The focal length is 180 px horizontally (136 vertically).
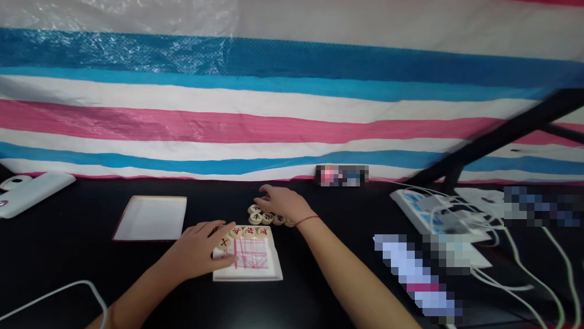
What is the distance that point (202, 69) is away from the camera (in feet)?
0.663

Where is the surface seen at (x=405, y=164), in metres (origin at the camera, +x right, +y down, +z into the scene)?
(0.303, 0.002, 0.673)

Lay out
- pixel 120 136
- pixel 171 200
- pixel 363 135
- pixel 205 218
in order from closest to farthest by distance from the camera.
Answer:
pixel 120 136 < pixel 171 200 < pixel 363 135 < pixel 205 218

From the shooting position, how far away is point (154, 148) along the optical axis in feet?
0.938

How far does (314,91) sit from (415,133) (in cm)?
33.5

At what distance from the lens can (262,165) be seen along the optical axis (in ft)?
1.465

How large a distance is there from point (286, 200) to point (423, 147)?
43.0 centimetres

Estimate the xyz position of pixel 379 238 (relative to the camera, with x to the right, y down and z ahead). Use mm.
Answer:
(175, 209, 485)

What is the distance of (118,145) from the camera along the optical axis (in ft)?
0.839

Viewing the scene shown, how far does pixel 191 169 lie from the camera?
0.362m

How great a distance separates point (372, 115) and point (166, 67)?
348 mm

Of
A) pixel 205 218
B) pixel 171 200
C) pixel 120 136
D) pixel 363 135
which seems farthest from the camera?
pixel 205 218

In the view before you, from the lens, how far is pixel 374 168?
2.145 ft

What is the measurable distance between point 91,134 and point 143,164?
0.121m

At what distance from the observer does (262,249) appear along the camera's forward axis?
0.367 meters

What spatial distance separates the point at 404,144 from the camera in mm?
580

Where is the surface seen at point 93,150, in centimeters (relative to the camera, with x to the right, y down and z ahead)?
(-36.3, -3.7, 24.6)

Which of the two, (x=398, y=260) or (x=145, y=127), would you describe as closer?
(x=145, y=127)

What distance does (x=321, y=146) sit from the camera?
45.2 cm

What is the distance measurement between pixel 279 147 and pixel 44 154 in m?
0.501

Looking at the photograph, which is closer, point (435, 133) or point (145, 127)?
point (145, 127)

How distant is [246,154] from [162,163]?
18.4 centimetres

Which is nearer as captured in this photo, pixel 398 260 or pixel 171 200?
pixel 171 200
